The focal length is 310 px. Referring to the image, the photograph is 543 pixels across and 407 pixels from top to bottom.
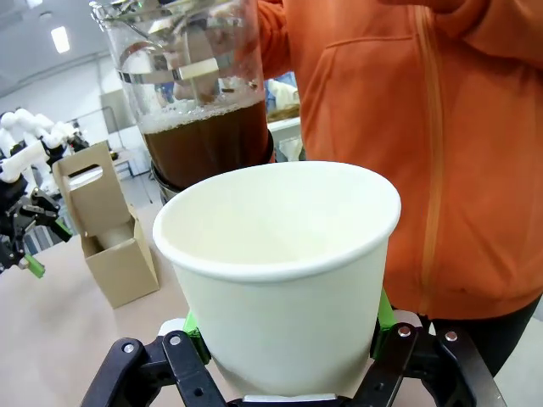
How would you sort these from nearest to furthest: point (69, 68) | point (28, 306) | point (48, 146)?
point (28, 306) < point (48, 146) < point (69, 68)

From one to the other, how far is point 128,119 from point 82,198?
6.049 meters

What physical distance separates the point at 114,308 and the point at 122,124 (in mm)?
6106

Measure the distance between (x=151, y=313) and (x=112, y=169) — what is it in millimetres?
228

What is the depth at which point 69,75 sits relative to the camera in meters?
4.635

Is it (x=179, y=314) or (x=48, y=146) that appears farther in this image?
(x=48, y=146)

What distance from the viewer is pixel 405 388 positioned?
21.2 cm

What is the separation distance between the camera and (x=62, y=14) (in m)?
2.375

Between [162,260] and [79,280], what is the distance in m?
0.183

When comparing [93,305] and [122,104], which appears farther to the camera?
[122,104]

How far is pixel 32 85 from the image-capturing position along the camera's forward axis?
4.230 metres

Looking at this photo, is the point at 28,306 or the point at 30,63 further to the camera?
the point at 30,63

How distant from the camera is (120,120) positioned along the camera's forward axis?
5471mm

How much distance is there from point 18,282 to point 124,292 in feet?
1.337

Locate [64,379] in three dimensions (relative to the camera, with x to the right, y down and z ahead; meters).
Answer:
(-0.253, 0.207, 0.274)

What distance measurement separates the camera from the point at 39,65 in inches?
146.94

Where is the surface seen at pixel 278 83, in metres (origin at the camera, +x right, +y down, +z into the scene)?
(0.059, -1.141, 2.632)

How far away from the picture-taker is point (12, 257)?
0.311m

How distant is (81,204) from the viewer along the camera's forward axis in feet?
1.356

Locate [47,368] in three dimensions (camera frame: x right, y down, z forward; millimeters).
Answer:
(-298, 210, 290)

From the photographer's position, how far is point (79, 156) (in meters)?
0.408

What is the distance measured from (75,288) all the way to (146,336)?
24.7 cm

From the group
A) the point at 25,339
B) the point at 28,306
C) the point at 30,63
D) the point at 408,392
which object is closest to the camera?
the point at 408,392
